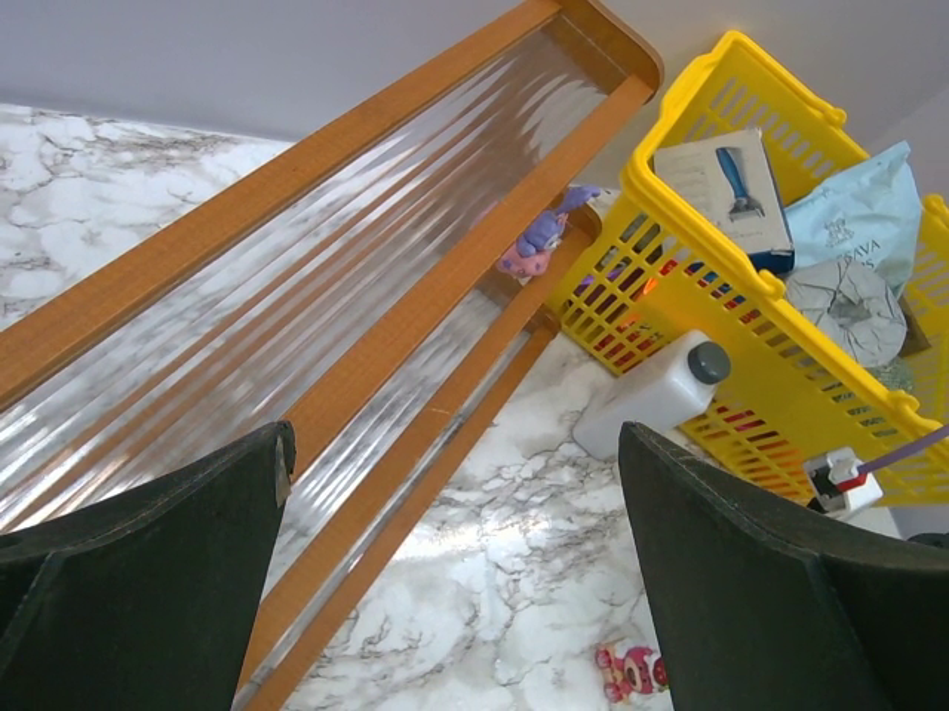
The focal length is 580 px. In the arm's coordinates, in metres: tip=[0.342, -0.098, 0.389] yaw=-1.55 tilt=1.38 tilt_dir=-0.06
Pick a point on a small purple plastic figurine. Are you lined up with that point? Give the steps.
Small purple plastic figurine: pixel (525, 258)
Spot straight below the gripper: (319, 562)
Gap right in the picture ~ 0.121 m
Gap up in the picture ~ 0.223 m
Picture right, in the arm's axes = (cos(yaw), sin(yaw)) = (cos(-1.55), sin(-1.55)) = (0.021, -1.000)
Picture up, in the arm's axes = (-sin(yaw), cos(yaw)) = (1.000, 0.021)
Move = gap right * picture right + gap up * picture up = 0.121 * (0.021, -1.000) + 0.223 * (1.000, 0.021) = (0.226, -0.116) m
New position = tip + move = (0.342, -0.098) + (0.226, -0.116) = (0.568, -0.214) m
Distance to move = sqrt(0.226**2 + (-0.116)**2) = 0.254 m
Lined up (within 0.02 m)? 0.254 >= 0.02, so no
